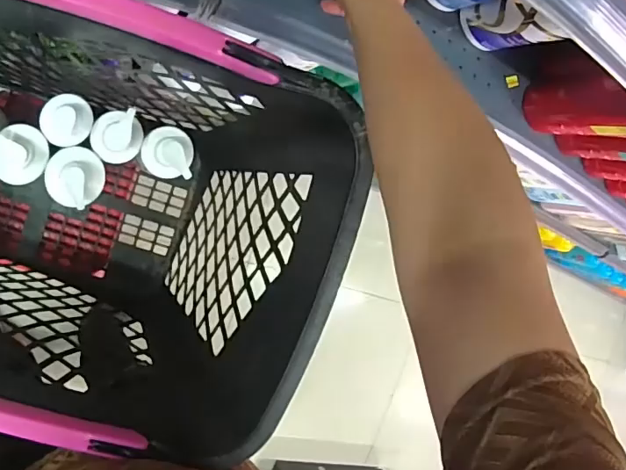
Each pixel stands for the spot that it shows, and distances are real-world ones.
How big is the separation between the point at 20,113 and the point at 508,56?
2.356 feet

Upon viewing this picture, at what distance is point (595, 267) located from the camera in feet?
5.034

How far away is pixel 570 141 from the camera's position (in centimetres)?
69.6

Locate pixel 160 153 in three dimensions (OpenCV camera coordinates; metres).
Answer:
(-0.182, -0.102, 0.633)

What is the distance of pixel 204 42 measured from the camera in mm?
407

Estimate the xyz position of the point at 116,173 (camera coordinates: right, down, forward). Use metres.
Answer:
(-0.307, -0.103, 0.816)

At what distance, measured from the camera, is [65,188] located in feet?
1.856

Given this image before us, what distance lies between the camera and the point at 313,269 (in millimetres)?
502

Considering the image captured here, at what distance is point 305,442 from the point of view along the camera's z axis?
4.933ft

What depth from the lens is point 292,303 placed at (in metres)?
0.515

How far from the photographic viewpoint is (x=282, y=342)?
0.503m

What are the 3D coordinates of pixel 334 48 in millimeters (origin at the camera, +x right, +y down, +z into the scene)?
(30, -215, 601)

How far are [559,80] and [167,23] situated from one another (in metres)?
0.547

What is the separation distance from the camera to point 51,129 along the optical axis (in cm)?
58.0
